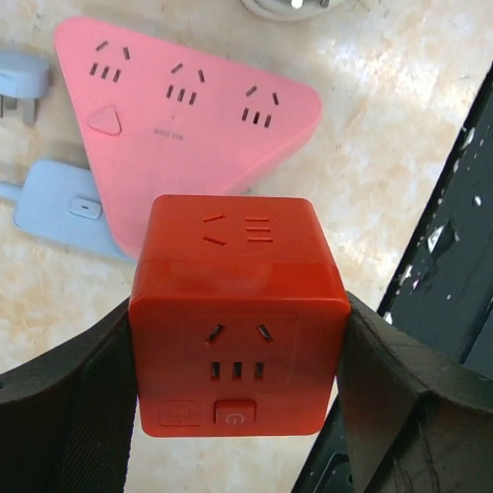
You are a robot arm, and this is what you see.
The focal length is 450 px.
[request] Hey, how wide's the red plastic cube socket? A rough figure will do. Reply in plain English.
[reply] Edge to edge, the red plastic cube socket spans 57 millimetres.
[request] hey which is further back, the red plastic cube socket or the pink triangular power strip
Reply in plain English.
[reply] Of the two, the red plastic cube socket and the pink triangular power strip, the farther is the pink triangular power strip.
